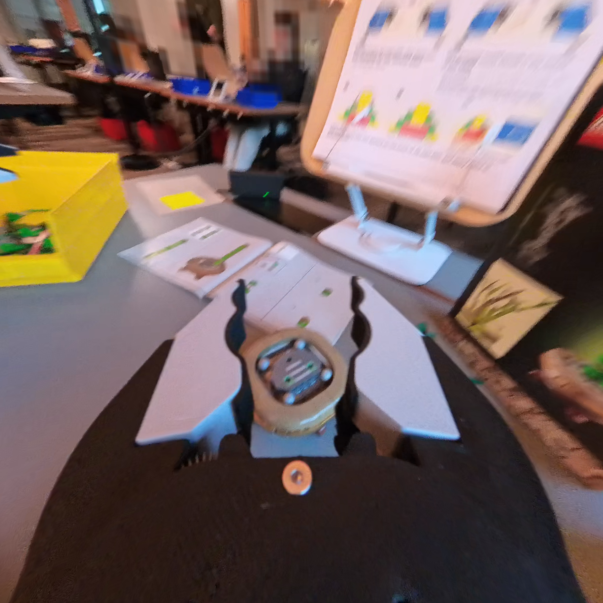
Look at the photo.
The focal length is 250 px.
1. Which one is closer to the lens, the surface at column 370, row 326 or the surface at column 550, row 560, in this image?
the surface at column 550, row 560
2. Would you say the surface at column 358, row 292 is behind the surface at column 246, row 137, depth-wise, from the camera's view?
nope
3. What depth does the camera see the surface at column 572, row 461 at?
around 0.224 m
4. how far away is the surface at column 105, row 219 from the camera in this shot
around 0.445 m
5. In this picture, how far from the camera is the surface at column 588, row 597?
around 0.170 m
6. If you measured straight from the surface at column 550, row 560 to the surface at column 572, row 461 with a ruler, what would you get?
around 0.285 m
